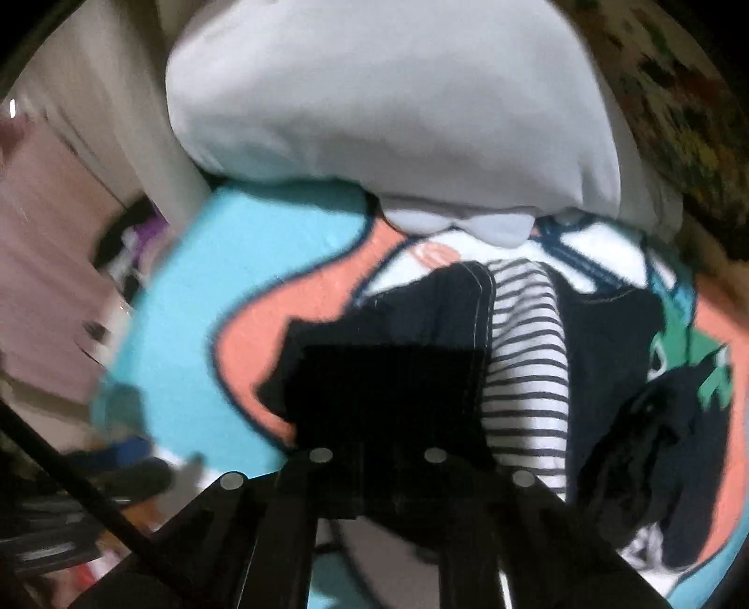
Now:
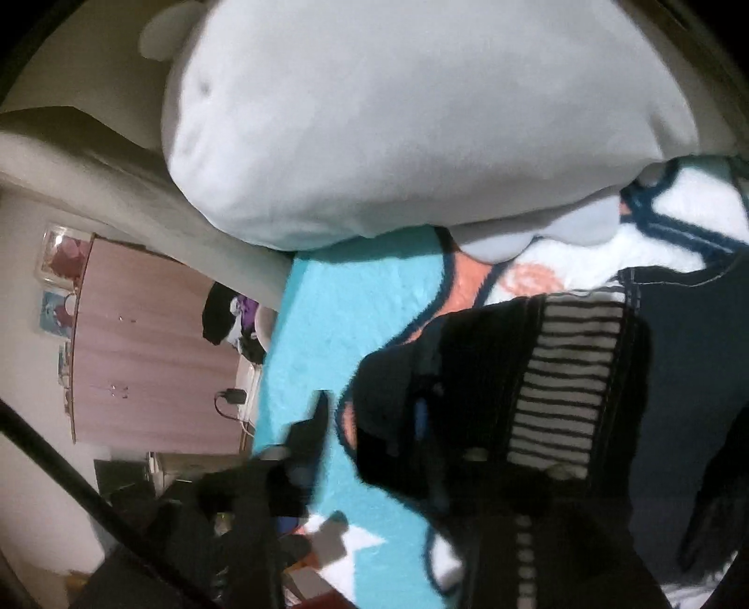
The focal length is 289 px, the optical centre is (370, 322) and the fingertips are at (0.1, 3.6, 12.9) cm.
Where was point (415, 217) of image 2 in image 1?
[365, 169]
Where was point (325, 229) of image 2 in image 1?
[285, 151]
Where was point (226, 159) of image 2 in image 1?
[246, 57]
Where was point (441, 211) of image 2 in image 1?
[389, 168]
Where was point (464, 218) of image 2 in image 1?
[401, 188]
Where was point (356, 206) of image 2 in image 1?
[329, 134]
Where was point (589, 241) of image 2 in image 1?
[498, 241]
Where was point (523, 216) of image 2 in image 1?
[448, 205]
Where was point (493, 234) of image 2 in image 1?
[417, 210]
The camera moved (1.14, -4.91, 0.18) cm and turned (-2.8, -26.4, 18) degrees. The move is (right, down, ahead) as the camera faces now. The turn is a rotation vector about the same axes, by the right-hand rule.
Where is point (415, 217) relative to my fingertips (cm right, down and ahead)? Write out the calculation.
Match in image 1: (365, 169)
Lens distortion: too large to triangulate
Depth by eye ≈ 13.7 cm
Right of the camera ≈ 2.3 cm
Down from the camera ≈ -5.3 cm
From the fingertips = (right, down, depth) − fingertips = (2.3, -5.3, 13.7) − (0.1, 3.6, 12.9) = (2.2, -8.9, 0.8) cm
Would closing now pinch that exact spot? no
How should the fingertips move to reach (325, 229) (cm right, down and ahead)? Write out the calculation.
Match in image 1: (285, 151)
Lens distortion: too large to triangulate
Depth by eye ≈ 15.6 cm
Right of the camera ≈ -2.6 cm
Down from the camera ≈ -5.3 cm
From the fingertips = (right, down, depth) − fingertips = (-2.6, -5.3, 15.6) − (0.1, 3.6, 12.9) = (-2.7, -8.9, 2.7) cm
Would closing now pinch that exact spot? no
